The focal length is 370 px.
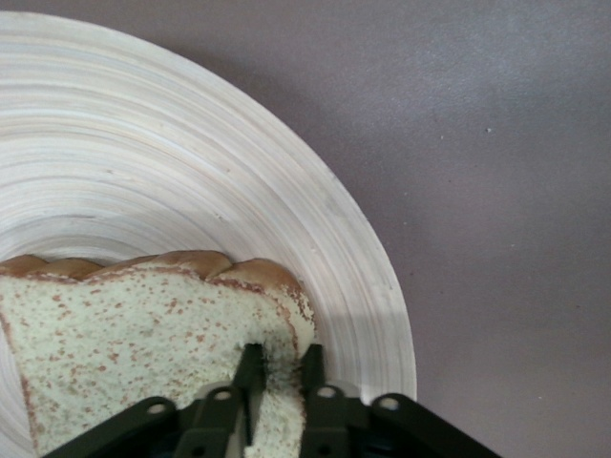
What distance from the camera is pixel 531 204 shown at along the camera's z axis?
17.6 cm

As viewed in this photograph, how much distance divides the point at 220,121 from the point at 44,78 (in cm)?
6.6

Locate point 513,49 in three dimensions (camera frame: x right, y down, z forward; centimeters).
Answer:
(9.1, -8.0, 16.2)

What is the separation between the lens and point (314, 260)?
0.495ft

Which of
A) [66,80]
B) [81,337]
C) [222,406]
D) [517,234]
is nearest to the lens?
[222,406]

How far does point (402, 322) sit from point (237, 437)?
0.252ft

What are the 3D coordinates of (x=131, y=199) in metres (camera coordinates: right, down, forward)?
(-0.075, -0.013, 0.156)

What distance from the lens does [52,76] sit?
0.13 meters

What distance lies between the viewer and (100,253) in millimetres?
166

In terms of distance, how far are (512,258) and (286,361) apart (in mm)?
120

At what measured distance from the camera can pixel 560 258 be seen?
0.594ft

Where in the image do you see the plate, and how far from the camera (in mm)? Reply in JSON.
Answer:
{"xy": [192, 162], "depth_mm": 146}

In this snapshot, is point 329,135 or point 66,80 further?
point 329,135

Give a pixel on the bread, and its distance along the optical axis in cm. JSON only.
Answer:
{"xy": [125, 344], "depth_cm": 15.9}

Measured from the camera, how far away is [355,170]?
0.17 metres

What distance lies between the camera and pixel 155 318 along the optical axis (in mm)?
156

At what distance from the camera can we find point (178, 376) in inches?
6.43

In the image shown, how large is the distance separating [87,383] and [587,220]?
246 millimetres

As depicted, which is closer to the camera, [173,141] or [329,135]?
[173,141]
